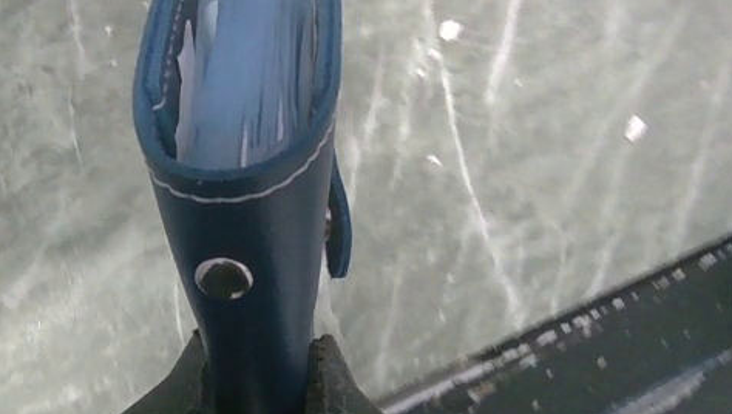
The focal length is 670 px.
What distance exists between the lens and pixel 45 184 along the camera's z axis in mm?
193

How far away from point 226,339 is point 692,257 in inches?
12.31

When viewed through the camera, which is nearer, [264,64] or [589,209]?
[264,64]

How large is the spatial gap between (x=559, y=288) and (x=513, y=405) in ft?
0.188

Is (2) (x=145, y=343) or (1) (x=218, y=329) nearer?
(1) (x=218, y=329)

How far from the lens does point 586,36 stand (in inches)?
11.00

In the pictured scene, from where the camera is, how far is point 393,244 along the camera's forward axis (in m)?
0.256

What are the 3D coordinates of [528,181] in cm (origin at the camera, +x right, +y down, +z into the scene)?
(6.6, -1.0, 28.2)

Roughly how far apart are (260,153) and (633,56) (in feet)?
0.828

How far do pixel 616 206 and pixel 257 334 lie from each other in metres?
0.256

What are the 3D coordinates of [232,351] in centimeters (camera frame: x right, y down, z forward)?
(-1.8, 2.0, 8.9)

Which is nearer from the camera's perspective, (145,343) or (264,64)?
(264,64)

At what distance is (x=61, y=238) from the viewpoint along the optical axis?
0.649ft

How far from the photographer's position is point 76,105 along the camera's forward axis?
0.633 feet

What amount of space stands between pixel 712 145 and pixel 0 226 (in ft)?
1.008

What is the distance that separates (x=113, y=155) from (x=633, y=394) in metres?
0.278

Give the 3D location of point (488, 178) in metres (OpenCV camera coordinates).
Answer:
(0.048, -0.011, 0.272)

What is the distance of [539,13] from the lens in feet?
0.872

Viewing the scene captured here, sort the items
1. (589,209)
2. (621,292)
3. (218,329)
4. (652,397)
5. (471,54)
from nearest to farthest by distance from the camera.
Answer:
(218,329), (471,54), (589,209), (621,292), (652,397)

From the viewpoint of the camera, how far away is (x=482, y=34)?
0.255 m

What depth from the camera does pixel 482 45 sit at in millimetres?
256

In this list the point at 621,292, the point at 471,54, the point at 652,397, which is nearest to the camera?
the point at 471,54

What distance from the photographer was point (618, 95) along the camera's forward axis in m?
0.295
